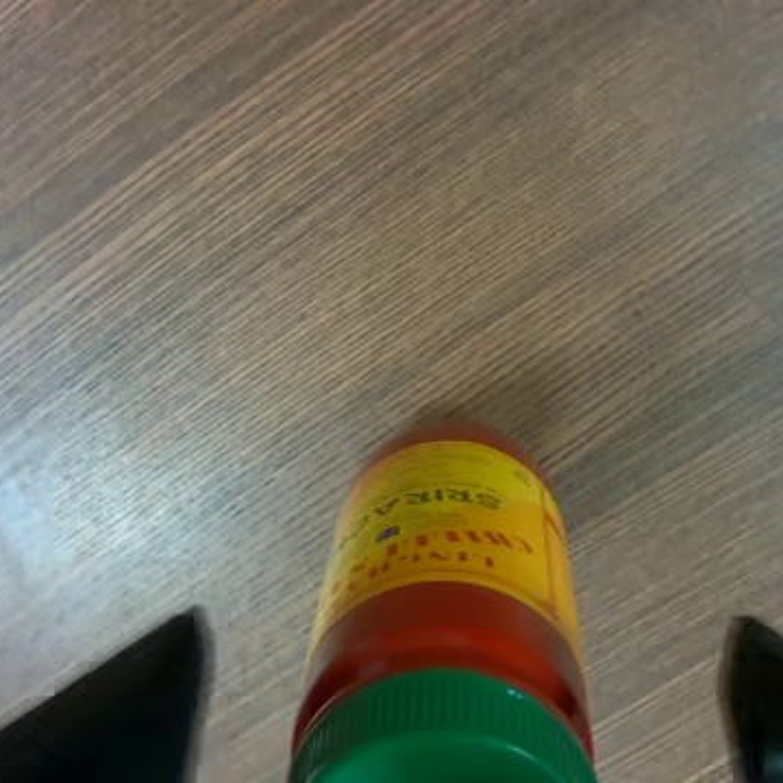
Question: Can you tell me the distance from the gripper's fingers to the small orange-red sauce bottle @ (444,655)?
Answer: 0.4 in

